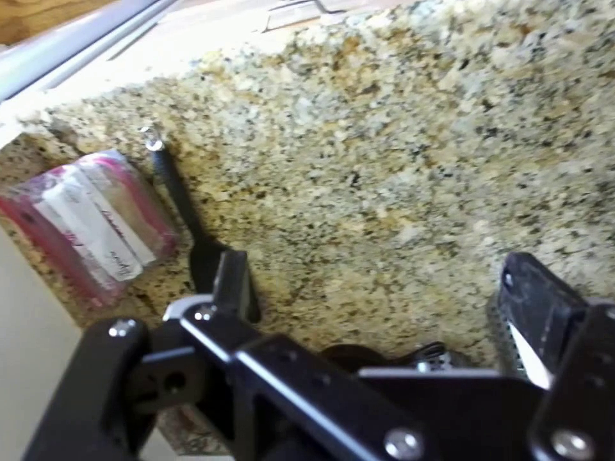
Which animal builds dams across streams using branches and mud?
Beavers build dams out of branches and mud.
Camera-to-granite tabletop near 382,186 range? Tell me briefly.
That's 59.6cm.
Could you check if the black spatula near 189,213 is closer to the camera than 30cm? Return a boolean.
False
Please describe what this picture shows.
A black robotic gripper is seen from above a speckled counter, with a wrapped packet and a dark utensil lying on the left.
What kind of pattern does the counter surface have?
It is speckled with tan, cream, grey and black flecks.
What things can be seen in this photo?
There is a plastic-wrapped packet, a dark long-handled utensil, a stone countertop and part of a black gripper.
